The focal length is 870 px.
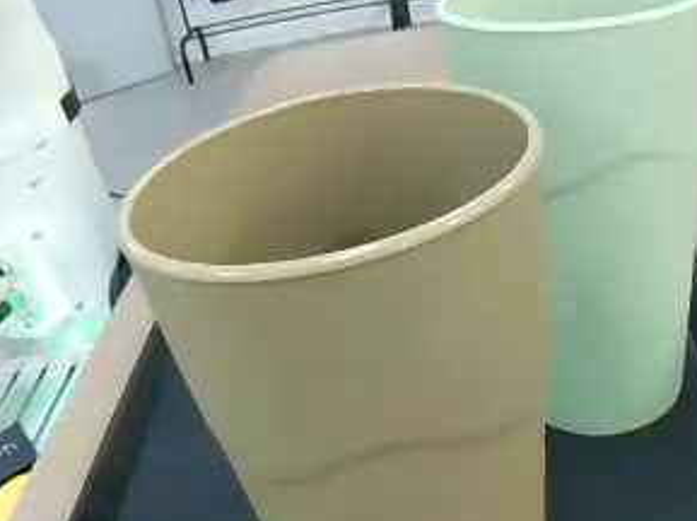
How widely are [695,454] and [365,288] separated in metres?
0.200

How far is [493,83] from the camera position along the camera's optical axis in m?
0.248

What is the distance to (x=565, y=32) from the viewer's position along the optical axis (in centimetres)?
22.6

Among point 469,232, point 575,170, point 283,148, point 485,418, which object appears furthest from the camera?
point 575,170

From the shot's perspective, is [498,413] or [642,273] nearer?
[498,413]

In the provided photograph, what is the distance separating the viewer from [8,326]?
0.730 m

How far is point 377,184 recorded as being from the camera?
21.6cm

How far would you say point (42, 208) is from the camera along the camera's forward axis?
71.5 centimetres

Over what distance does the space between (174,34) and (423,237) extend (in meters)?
4.234

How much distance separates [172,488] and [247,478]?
16.6 centimetres

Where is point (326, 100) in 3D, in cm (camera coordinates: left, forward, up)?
(0.6, 20.7, 3.8)

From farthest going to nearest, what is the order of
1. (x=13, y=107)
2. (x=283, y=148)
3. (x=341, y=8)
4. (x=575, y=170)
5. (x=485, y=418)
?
(x=341, y=8) > (x=13, y=107) > (x=575, y=170) > (x=283, y=148) > (x=485, y=418)

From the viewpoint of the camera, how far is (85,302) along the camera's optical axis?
74.2cm

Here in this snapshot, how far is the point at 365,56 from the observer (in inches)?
31.33

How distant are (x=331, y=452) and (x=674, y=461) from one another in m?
0.175

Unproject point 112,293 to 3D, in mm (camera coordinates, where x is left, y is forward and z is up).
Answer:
(208, 753, -25)

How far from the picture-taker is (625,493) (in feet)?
0.918

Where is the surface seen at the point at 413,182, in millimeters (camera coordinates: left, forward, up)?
(-16, 213, 19)

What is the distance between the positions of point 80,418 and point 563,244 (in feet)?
0.796

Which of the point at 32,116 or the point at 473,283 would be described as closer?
the point at 473,283

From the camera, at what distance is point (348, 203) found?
0.219 meters

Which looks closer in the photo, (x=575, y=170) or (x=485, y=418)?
(x=485, y=418)

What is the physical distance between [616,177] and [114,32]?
421.9 cm
